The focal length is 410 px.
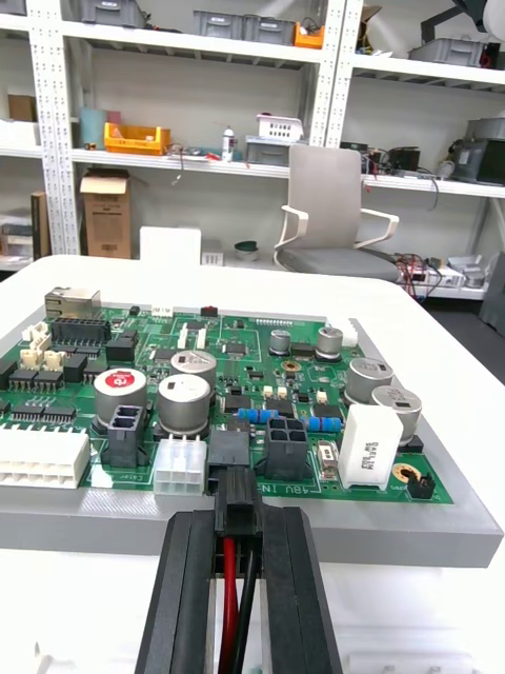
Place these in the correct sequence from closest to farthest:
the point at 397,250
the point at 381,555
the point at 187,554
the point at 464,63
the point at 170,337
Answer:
the point at 187,554
the point at 381,555
the point at 170,337
the point at 464,63
the point at 397,250

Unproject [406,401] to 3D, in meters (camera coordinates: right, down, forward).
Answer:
(0.058, 0.024, 0.152)

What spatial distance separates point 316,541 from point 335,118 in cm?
250.5

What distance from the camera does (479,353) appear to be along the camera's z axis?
225.7 cm

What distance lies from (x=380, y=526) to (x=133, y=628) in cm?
9.0

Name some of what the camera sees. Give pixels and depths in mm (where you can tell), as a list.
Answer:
- wires [228, 599]
- black plug [237, 495]: 106 mm
- white connector [178, 464]: 123 mm
- black four-hole header [284, 448]: 130 mm

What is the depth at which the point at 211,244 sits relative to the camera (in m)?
2.85

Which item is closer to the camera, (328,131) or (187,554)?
(187,554)

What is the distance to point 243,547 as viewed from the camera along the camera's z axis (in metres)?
0.10

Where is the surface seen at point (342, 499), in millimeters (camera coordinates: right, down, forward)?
(29, 51, 128)

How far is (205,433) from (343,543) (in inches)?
2.31

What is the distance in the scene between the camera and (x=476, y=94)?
2.65 m

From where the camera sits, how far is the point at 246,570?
9.9 centimetres

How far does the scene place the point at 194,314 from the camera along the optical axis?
255mm

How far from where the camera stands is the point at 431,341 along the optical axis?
616 millimetres

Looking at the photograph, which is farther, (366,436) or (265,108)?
(265,108)

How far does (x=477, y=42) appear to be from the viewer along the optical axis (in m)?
2.16

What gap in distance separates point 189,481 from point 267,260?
9.283 ft
